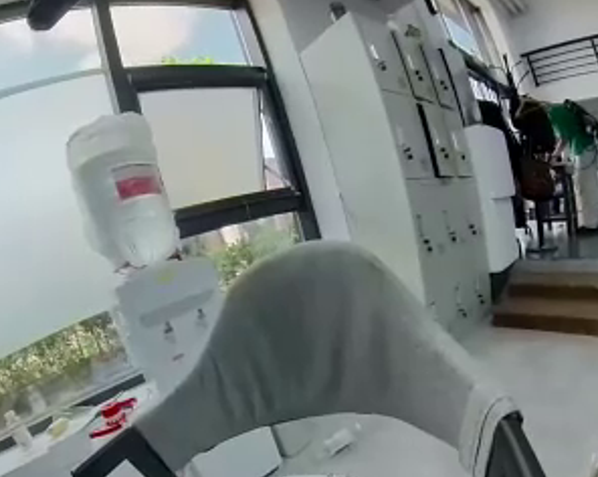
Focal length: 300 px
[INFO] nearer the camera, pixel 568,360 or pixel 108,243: pixel 108,243
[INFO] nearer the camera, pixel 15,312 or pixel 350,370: pixel 350,370
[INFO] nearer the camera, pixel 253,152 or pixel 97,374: pixel 97,374
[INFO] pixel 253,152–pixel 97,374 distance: 59.4 inches
